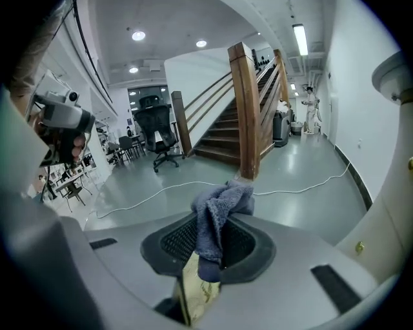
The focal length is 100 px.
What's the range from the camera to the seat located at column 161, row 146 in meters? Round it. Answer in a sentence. It's 1.4 metres away.
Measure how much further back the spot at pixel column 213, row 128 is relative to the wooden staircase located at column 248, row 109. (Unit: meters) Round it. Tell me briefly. By about 1.4 metres.
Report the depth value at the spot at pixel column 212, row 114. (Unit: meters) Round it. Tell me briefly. Estimated at 2.2 metres.
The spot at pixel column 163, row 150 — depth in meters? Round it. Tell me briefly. Depth: 1.5 metres.
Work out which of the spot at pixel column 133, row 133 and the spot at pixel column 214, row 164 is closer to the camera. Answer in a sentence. That's the spot at pixel column 214, row 164.
